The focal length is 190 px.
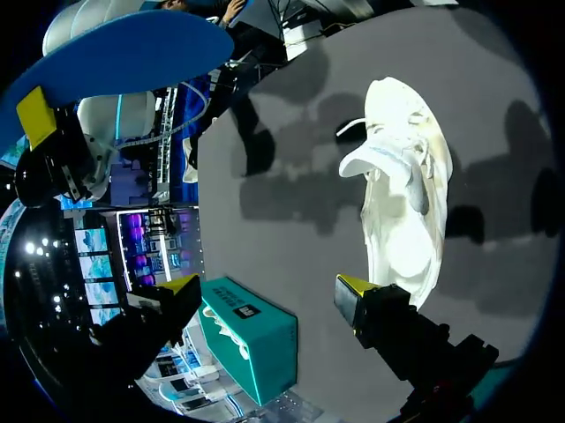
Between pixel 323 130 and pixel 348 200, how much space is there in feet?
0.429

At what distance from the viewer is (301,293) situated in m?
0.368

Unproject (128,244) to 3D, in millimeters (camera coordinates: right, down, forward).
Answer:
(-4208, 950, 4009)

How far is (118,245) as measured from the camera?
380.6 centimetres

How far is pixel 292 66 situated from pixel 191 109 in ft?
7.052

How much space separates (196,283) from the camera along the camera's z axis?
9.6cm

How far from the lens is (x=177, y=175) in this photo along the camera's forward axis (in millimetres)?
2021

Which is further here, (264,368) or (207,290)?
(207,290)

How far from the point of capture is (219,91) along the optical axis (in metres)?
2.087

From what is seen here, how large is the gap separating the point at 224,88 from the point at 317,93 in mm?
2374

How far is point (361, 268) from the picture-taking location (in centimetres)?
26.5

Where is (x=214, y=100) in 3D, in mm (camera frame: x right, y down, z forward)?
(-850, -1496, 2114)

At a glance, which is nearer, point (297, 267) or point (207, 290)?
point (297, 267)

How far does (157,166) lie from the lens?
2.127 meters

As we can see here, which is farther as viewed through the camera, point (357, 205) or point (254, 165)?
point (254, 165)

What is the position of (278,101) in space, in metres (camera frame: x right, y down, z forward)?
(0.004, -0.255, 0.383)

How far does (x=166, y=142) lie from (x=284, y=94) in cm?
237.0

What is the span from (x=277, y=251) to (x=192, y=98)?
7.834ft

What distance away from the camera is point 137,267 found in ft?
13.559

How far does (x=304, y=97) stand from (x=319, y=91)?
0.127 feet

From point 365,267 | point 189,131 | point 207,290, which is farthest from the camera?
point 189,131

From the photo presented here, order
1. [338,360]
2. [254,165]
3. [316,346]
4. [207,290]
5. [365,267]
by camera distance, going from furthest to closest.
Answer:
[207,290]
[254,165]
[316,346]
[338,360]
[365,267]

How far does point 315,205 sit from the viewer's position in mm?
331
